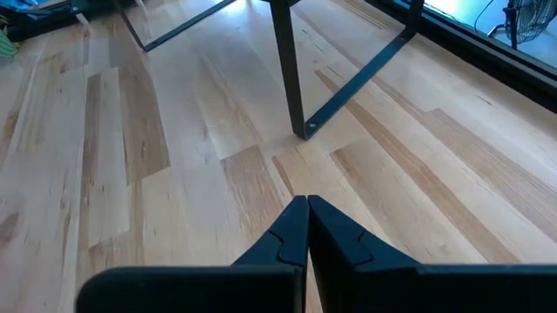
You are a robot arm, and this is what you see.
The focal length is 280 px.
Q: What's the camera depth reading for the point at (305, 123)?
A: 27.4 cm
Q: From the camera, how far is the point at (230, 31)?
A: 41.9 cm
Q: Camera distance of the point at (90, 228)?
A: 24.1 cm
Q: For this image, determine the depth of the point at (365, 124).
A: 26.5 cm
